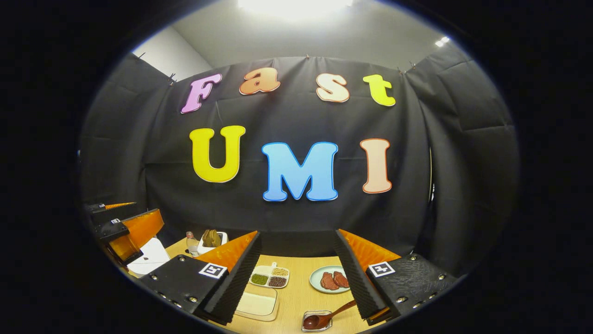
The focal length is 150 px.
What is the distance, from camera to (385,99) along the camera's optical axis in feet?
2.21

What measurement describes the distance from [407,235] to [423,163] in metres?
0.47

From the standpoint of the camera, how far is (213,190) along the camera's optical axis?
0.64 meters

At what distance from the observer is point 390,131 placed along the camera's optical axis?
66.1 cm

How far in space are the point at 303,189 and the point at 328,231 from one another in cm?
26.2

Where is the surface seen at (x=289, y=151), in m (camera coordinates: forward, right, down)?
(0.662, -0.036, -0.094)

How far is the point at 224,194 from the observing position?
25.35 inches

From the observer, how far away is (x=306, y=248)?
0.63m

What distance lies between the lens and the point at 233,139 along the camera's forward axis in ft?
2.13

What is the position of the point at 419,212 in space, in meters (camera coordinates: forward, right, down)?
(0.594, 0.688, 0.269)

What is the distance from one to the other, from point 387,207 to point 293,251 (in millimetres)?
526

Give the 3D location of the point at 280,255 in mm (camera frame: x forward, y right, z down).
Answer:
(627, -87, 486)

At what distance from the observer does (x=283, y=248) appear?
0.63 meters

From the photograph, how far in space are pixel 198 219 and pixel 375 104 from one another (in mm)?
1222

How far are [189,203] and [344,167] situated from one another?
84.0 cm

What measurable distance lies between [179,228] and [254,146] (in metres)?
0.73

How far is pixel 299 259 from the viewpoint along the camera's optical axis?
598mm

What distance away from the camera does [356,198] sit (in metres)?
0.65
